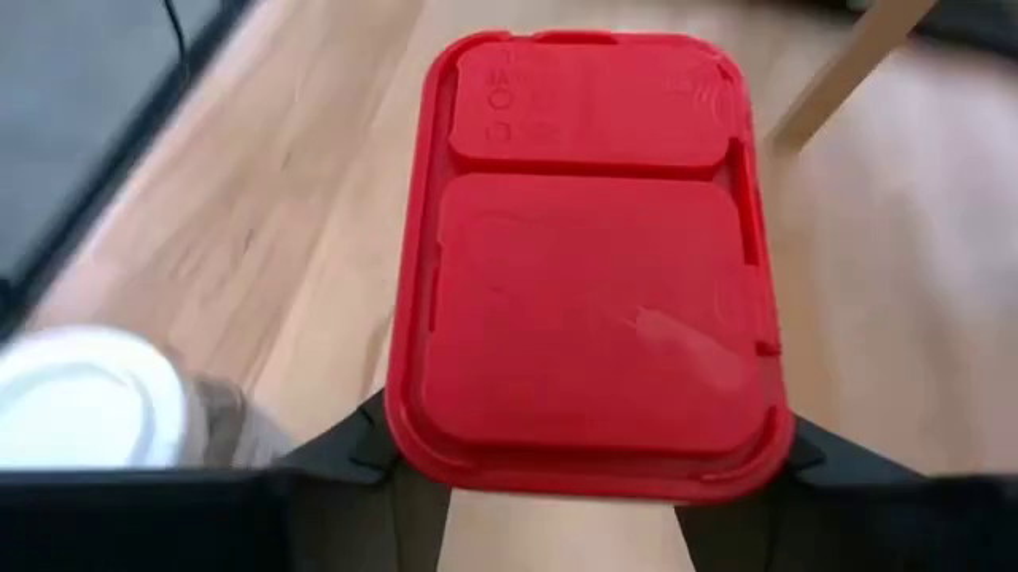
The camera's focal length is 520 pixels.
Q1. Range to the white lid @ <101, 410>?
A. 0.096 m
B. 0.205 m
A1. A. 0.096 m

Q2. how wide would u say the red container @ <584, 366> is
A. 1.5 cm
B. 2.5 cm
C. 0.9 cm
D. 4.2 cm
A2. D. 4.2 cm

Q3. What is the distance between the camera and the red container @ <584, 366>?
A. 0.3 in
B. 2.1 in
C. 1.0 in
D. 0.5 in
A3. B. 2.1 in

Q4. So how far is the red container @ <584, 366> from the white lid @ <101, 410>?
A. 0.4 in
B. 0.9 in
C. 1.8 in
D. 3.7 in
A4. D. 3.7 in

